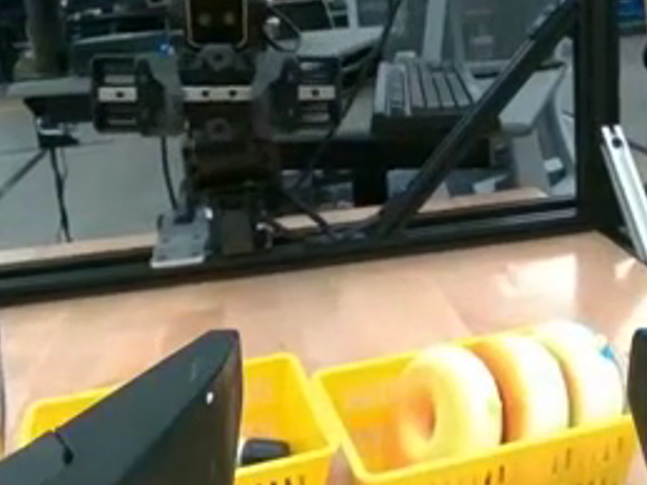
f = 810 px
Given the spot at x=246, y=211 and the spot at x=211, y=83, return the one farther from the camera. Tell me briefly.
The spot at x=246, y=211, I'd say.
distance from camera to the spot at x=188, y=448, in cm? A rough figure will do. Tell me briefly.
About 8cm from the camera.
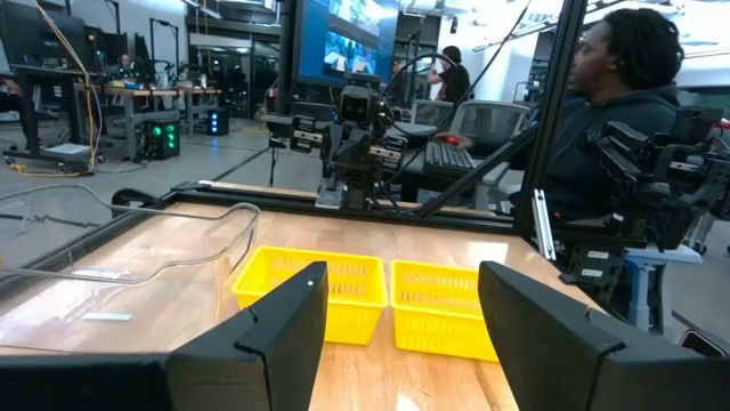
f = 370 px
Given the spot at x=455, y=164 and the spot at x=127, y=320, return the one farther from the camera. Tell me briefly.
The spot at x=455, y=164, I'd say.
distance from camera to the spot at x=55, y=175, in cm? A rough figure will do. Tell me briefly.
About 358cm from the camera.
